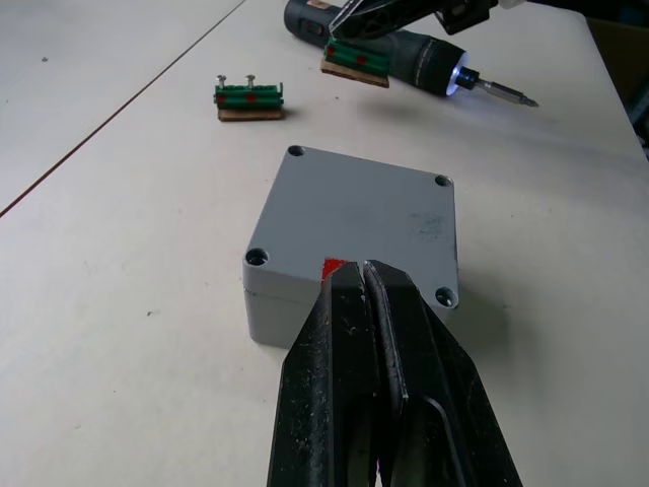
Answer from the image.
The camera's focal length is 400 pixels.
the lid at (363,214) vs pixel (100,238), which is further away
Use a full sentence. Answer: In terms of distance to the camera, between the lid at (363,214) and pixel (100,238) the larger belongs to pixel (100,238).
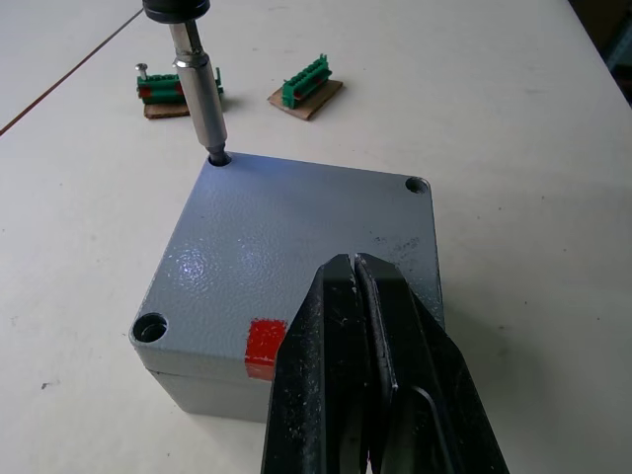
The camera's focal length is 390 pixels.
pixel (138,236) vs the lid at (297,237), which is further away
Use a full sentence. Answer: In terms of distance to the camera, between pixel (138,236) and the lid at (297,237) the larger belongs to pixel (138,236).
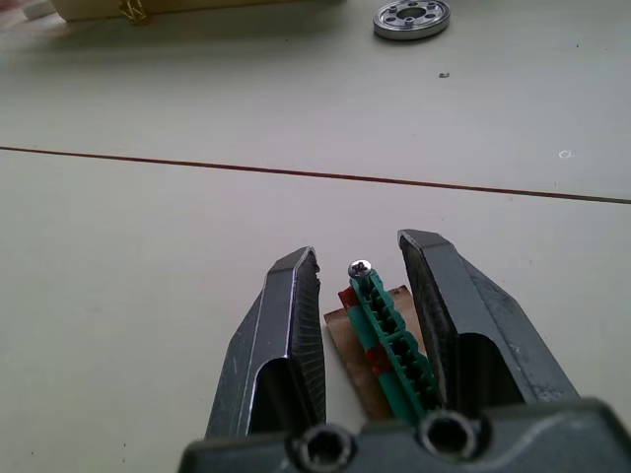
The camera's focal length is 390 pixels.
pixel (522,345) vs the small green connector block at (385,324), which is further away
Use a full sentence. Answer: In terms of distance to the camera, between pixel (522,345) and the small green connector block at (385,324) the larger belongs to the small green connector block at (385,324).
